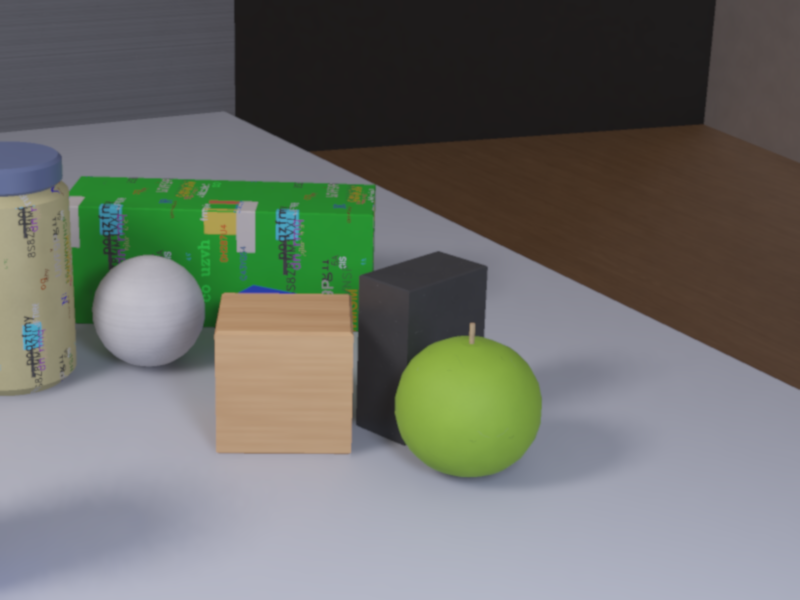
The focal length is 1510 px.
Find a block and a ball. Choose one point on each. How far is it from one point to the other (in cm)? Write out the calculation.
Block: at (284, 374), depth ~ 75.6 cm
Ball: at (148, 311), depth ~ 84.1 cm
Offset in the image plane ~ 8.8 cm
Depth offset = 84.1 - 75.6 = 8.5 cm
Total distance = sqrt(offset in the image plane**2 + depth offset**2) = sqrt(8.8**2 + 8.5**2) = 12.2 cm
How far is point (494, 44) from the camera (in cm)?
413.7
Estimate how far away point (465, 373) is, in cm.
72.1
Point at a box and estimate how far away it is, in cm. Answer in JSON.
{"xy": [410, 325], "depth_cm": 76.3}
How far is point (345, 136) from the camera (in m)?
4.058
